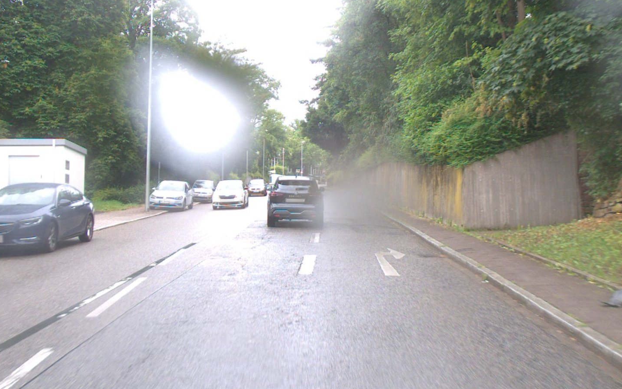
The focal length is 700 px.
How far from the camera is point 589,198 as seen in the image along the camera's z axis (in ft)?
63.2

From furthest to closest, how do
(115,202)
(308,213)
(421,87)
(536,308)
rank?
(115,202) → (421,87) → (308,213) → (536,308)

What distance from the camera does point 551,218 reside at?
760 inches

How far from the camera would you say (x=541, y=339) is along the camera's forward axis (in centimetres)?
685

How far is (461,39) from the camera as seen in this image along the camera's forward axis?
24.3 metres

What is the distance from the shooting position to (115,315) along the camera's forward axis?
7980mm

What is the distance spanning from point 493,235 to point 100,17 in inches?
1162

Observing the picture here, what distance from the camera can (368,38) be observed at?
1399 inches

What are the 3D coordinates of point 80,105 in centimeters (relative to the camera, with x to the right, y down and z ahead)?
(-1181, -436, 3612)

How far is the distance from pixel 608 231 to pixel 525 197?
6386 millimetres

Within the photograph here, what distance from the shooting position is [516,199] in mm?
19358

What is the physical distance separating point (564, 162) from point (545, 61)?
17.3 feet

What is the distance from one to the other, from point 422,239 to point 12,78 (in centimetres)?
2595

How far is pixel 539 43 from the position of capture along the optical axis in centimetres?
1498

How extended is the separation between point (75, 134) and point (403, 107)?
1822 cm

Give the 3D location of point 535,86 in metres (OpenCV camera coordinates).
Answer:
(5.50, -2.52, 16.92)

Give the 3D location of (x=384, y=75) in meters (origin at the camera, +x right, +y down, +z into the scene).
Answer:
(3.98, -6.12, 37.54)

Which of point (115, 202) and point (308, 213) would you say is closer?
point (308, 213)

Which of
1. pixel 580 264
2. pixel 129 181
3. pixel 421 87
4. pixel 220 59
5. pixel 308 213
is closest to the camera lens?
pixel 580 264

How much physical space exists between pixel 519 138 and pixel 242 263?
1060 centimetres

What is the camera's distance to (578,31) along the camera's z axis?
14.0 metres

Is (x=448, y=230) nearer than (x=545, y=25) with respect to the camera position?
No

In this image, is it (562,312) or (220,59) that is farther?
(220,59)
